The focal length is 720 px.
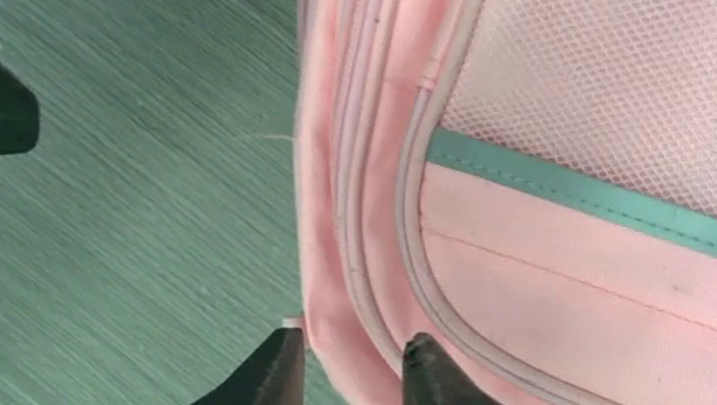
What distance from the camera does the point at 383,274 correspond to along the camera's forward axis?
0.203 m

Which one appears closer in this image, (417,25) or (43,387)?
(417,25)

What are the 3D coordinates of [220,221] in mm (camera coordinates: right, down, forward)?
(-57, 8, 297)

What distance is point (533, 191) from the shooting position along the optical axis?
0.193m

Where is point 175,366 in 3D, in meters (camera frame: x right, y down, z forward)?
(-0.079, 0.071, 0.305)

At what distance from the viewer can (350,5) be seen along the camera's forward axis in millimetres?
192

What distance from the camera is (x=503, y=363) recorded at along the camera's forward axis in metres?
0.201

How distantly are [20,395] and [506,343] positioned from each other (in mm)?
230

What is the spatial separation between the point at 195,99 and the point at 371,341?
0.454 ft

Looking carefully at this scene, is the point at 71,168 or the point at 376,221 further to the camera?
the point at 71,168

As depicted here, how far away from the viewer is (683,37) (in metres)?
0.187

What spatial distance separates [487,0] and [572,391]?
0.110m

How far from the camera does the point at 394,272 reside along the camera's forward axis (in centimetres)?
20.3

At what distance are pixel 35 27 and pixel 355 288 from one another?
7.50 inches

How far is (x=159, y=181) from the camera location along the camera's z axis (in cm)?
29.9

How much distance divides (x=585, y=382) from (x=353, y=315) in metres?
0.070

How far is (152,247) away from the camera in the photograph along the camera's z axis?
302 mm

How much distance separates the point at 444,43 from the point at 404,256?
5.8cm

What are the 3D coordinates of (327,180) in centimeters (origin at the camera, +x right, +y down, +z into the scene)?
(-0.9, -0.6, 20.9)

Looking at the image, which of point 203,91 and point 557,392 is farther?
point 203,91

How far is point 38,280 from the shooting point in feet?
1.014
